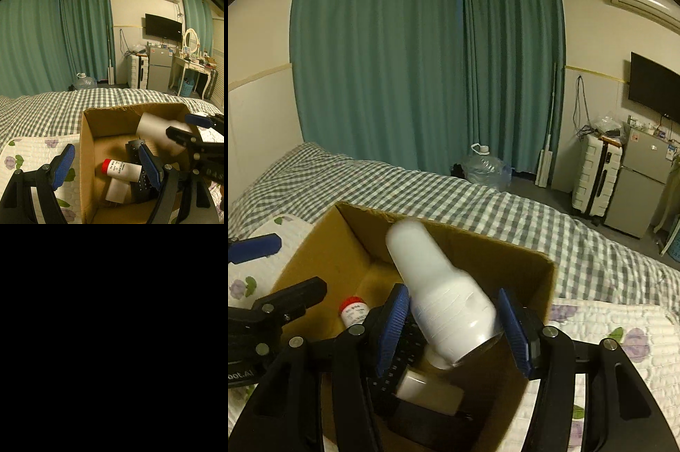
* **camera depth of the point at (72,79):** 2.04 meters.
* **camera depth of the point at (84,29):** 1.46 meters.
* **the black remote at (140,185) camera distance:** 0.17 meters.
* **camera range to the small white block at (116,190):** 0.16 meters.
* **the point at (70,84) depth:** 2.00 meters.
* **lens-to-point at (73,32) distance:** 1.48 meters.
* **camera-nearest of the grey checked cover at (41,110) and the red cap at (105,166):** The red cap.
